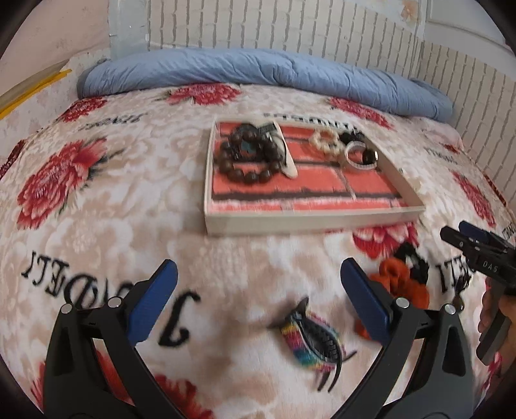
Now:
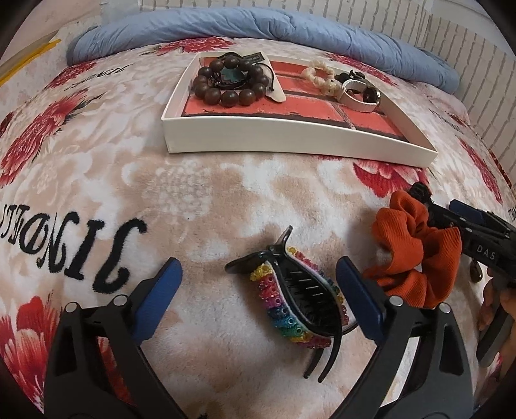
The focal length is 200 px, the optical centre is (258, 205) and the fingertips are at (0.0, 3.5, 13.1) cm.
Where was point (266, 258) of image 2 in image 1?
[293, 320]
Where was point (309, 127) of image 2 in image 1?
[319, 216]
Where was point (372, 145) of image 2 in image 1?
[368, 219]
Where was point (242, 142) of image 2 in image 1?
[267, 228]
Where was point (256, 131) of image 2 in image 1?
[278, 221]
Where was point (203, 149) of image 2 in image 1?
[236, 233]
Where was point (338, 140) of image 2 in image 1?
[340, 219]
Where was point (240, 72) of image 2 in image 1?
[256, 145]
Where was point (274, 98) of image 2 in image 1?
[288, 174]
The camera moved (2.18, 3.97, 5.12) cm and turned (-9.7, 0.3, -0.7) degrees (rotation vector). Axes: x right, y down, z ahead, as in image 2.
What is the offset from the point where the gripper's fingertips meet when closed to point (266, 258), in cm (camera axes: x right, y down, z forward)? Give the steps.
Match in image 1: (293, 320)
Lens distortion: too large to triangulate
Depth ≈ 9.7 cm
Right of the camera = (x - centre x) × depth / focal length = (266 - 258) × 9.7 / 200 = 0.4 cm
Down from the camera = (y - centre y) × depth / focal length = (258 - 205) × 9.7 / 200 = 2.6 cm
Offset = (right, down, depth) - fingertips = (0.4, 2.6, 9.7) - (0.0, 3.5, 13.1) = (0.4, -0.9, -3.4) cm
Is that point where the fingertips would close? maybe
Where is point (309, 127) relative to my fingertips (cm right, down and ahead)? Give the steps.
Match in image 1: (319, 216)
Lens distortion: too large to triangulate
Depth ≈ 14.8 cm
Right of the camera ≈ 4.1 cm
Down from the camera ≈ -6.2 cm
Offset = (right, down, depth) - fingertips = (4.1, -6.2, 14.8) - (0.0, 3.5, 13.1) = (4.1, -9.7, 1.7) cm
Is that point where the fingertips would close? no
